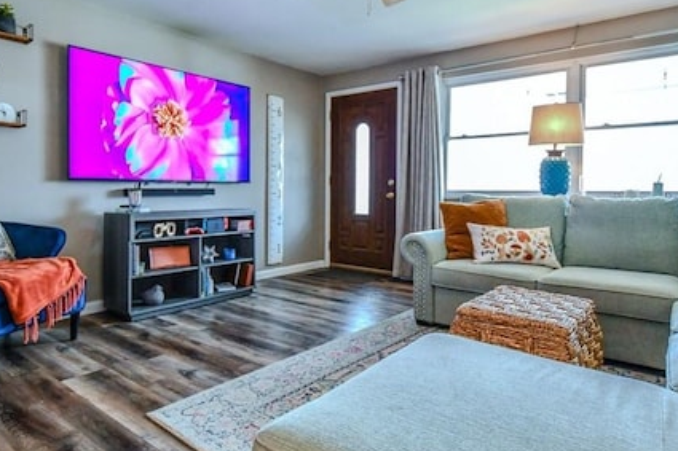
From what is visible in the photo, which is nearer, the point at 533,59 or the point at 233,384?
the point at 233,384

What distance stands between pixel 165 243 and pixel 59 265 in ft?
3.33

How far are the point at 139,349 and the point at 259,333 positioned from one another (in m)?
0.74

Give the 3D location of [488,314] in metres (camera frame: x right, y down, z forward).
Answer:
(0.70, 0.41, 2.14)

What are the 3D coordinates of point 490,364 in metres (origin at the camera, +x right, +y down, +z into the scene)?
(0.44, 0.39, 1.33)

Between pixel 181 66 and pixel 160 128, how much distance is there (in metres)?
0.68

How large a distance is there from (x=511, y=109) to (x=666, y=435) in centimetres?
387

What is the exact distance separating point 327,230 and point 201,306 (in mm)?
2243

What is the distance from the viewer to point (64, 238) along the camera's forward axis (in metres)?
2.91

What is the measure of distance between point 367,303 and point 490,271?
1262 mm

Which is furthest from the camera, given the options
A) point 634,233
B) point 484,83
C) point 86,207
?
point 484,83

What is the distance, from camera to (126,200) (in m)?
3.68

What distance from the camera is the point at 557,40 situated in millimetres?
3908

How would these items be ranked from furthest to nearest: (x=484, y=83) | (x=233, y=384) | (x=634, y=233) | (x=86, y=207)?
(x=484, y=83)
(x=86, y=207)
(x=634, y=233)
(x=233, y=384)

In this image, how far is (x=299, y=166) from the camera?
5298 mm

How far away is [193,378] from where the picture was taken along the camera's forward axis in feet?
7.72

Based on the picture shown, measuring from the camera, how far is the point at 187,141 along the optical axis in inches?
156

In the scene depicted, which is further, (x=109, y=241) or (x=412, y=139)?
(x=412, y=139)

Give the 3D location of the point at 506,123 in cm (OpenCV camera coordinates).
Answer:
(166, -102, 436)

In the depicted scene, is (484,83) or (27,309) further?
(484,83)

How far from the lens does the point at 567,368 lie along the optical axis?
1.32 m

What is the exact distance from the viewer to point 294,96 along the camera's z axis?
5156 millimetres

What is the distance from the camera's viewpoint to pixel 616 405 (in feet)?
3.57
